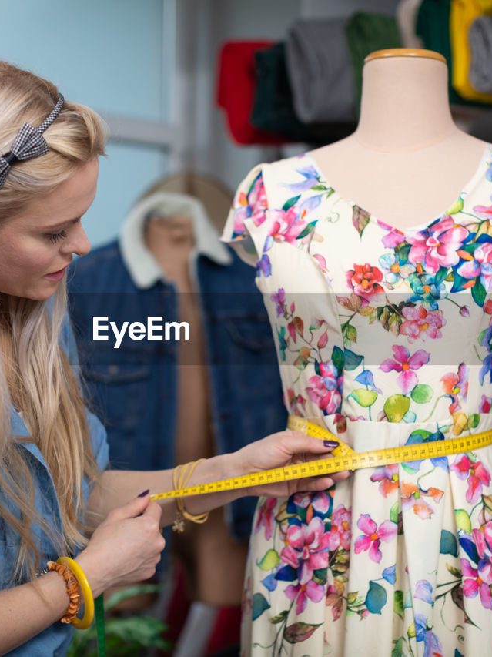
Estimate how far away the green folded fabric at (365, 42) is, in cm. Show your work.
Edges: (346, 23), (358, 111)
Actual size ≈ 24.9 cm
Size in pixels = √((358 − 346)² + (111 − 23)²) = 89 px
Focal length ≈ 800 px
Depth = focal length × actual size ÷ size in pixels = 800 × 24.9 ÷ 89 = 223.8 cm
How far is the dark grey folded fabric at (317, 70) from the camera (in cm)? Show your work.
Edges: (313, 19), (327, 122)
Actual size ≈ 29.4 cm
Size in pixels = √((327 − 313)² + (122 − 19)²) = 104 px
Depth = focal length × actual size ÷ size in pixels = 800 × 29.4 ÷ 104 = 226.2 cm
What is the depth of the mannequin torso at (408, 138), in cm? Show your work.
Edges: (439, 54), (351, 202)
Actual size ≈ 27.6 cm
Size in pixels = √((439 − 351)² + (202 − 54)²) = 172 px
Depth = focal length × actual size ÷ size in pixels = 800 × 27.6 ÷ 172 = 128.4 cm
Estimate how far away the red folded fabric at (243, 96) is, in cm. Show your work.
Edges: (241, 39), (255, 145)
Actual size ≈ 34.9 cm
Size in pixels = √((255 − 241)² + (145 − 39)²) = 107 px
Depth = focal length × actual size ÷ size in pixels = 800 × 34.9 ÷ 107 = 260.9 cm
